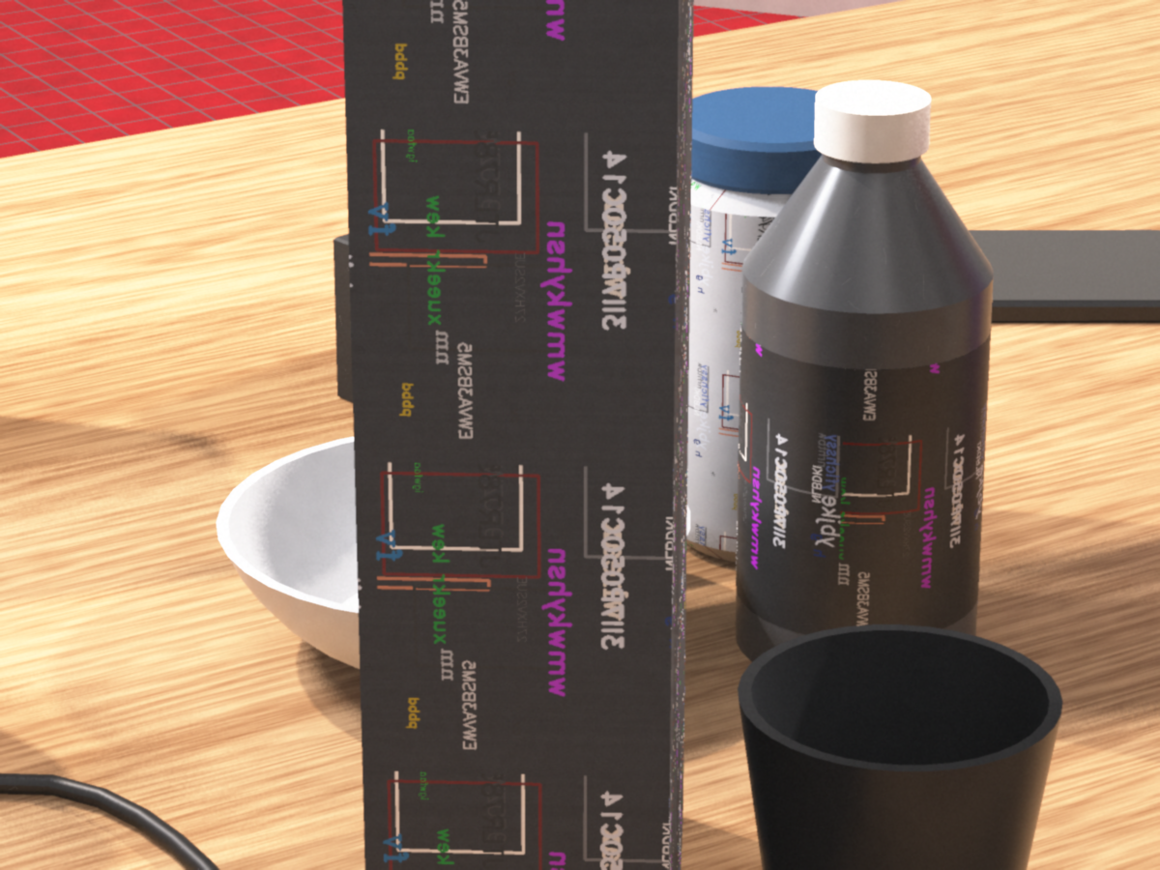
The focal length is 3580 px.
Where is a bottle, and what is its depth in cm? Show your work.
Position in the image: (862, 388)
Edge pixels: (739, 369), (988, 375)
Size in the image = √((988 - 739)² + (375 - 369)²) = 249 px
Real size ≈ 6.6 cm
Depth = focal length · real size / size in the image = 3580 · 6.6 / 249 = 94.9 cm
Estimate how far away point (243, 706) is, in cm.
95.6
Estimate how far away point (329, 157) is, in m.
1.38
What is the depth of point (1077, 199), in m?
1.34
